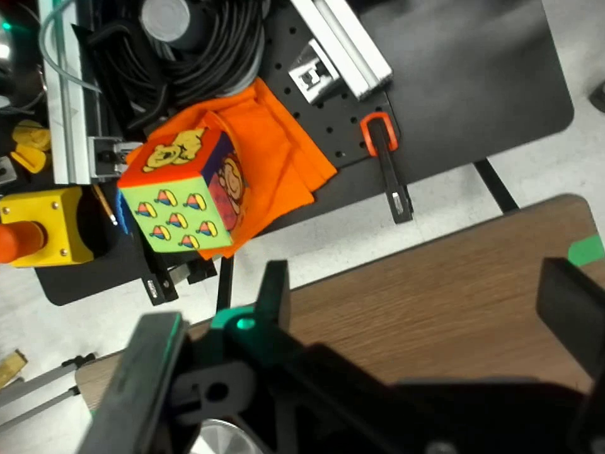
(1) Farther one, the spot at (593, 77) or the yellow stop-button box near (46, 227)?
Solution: the spot at (593, 77)
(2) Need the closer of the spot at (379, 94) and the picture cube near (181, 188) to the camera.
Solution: the picture cube near (181, 188)
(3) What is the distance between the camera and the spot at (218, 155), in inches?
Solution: approximately 15.4 in
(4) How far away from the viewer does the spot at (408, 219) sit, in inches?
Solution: approximately 15.9 in
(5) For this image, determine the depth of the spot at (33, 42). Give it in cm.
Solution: approximately 50.2 cm
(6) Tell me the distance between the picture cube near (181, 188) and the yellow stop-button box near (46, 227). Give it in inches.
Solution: approximately 7.8 in
